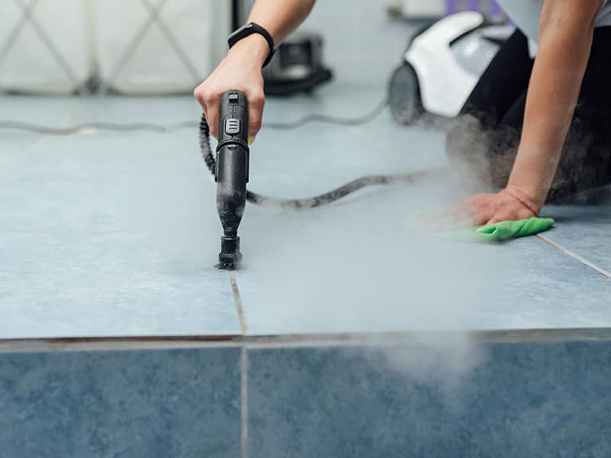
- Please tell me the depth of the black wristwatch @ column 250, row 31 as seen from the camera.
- about 1.69 m
